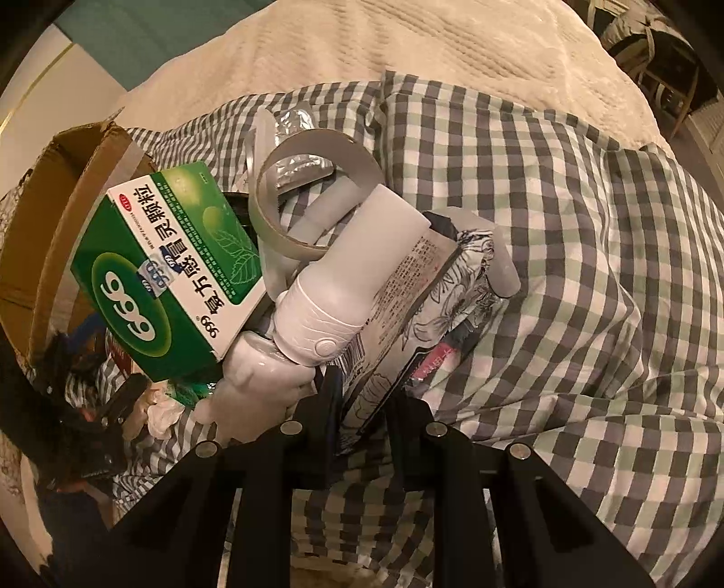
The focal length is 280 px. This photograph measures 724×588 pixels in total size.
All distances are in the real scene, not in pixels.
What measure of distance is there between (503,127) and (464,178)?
4.8 cm

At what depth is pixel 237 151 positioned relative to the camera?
0.205 meters

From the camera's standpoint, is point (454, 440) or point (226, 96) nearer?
point (454, 440)

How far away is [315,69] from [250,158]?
0.431 ft

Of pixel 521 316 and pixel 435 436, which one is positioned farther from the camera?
pixel 521 316

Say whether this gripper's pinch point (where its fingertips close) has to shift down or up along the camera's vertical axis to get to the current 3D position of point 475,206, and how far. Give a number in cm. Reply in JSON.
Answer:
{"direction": "up", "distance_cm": 8.6}

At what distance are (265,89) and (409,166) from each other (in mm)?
223

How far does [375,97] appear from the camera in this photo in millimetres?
168

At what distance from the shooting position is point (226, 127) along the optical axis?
0.217 m

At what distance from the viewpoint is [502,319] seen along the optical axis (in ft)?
0.369

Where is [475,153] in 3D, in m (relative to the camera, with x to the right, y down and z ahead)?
(0.063, -0.083, 0.129)

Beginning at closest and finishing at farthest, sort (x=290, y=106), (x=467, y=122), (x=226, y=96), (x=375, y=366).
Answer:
1. (x=375, y=366)
2. (x=467, y=122)
3. (x=290, y=106)
4. (x=226, y=96)

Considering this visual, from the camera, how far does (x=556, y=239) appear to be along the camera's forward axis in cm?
10.1

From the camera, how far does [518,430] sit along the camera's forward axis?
9.6 centimetres

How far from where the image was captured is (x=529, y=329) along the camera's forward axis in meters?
0.100

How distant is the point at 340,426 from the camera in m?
0.101

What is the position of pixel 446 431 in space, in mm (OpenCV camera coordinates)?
(25, 38, 75)

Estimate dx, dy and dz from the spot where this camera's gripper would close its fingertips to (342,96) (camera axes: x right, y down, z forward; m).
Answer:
(-0.017, -0.201, 0.048)

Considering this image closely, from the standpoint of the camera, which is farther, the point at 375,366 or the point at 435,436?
the point at 375,366

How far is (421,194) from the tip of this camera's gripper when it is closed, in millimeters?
101

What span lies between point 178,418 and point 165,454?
4.8 centimetres

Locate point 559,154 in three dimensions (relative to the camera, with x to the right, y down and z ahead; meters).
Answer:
(0.105, -0.080, 0.105)

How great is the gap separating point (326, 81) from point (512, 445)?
0.951 ft

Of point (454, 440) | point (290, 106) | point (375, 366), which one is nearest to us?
point (454, 440)

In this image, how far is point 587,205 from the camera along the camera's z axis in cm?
9.5

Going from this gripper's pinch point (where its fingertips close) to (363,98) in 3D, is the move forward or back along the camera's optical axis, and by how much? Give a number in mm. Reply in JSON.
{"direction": "forward", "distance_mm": 40}

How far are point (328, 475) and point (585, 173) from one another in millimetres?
171
